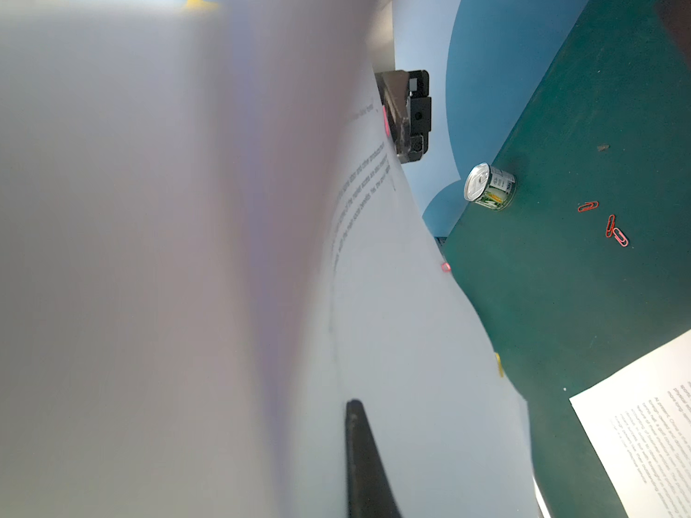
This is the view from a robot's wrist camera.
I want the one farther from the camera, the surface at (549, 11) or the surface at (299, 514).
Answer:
The surface at (549, 11)
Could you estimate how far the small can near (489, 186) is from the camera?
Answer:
Approximately 59.8 centimeters
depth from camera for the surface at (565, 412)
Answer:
Approximately 40.9 centimeters
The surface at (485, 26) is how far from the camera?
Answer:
Approximately 60.5 centimeters
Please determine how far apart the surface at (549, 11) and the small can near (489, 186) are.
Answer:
Approximately 32.1 centimeters
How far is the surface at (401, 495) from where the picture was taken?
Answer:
Approximately 8.1 centimeters
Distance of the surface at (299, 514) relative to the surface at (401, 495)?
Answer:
Approximately 3.2 centimeters
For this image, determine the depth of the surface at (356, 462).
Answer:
Approximately 7.2 centimeters
